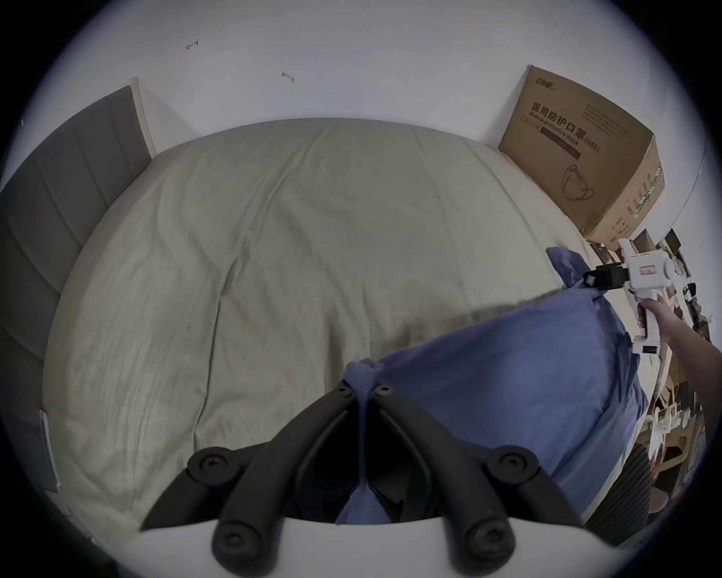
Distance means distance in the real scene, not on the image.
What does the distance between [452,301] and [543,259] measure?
0.257m

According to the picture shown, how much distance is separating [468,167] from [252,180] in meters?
0.520

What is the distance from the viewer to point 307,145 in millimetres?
418

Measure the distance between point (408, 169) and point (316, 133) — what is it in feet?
0.958

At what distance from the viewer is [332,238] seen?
0.834 ft

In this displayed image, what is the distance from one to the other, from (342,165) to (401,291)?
0.294m

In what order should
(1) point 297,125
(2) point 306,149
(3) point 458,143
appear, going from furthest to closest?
(3) point 458,143 > (1) point 297,125 > (2) point 306,149

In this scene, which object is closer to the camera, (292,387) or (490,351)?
(292,387)

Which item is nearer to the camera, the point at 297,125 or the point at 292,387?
the point at 292,387

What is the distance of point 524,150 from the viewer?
0.598 m

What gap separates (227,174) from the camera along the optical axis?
13.00 inches

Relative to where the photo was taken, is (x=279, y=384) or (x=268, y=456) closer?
(x=268, y=456)

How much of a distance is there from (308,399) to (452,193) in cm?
40.5

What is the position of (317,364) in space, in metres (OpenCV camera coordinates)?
(-0.037, 0.063, 0.173)

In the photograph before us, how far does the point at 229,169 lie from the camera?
342mm

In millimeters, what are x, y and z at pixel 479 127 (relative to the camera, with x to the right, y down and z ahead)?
(517, -709, 661)

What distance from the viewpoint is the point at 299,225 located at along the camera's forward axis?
261mm

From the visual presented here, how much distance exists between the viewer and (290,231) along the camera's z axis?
0.254 metres

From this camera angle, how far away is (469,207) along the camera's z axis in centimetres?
34.0

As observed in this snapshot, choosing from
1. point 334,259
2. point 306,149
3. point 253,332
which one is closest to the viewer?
point 253,332

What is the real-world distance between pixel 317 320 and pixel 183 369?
145 millimetres

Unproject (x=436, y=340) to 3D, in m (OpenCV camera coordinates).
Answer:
(0.068, 0.046, 0.183)

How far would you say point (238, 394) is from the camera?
14.9 centimetres
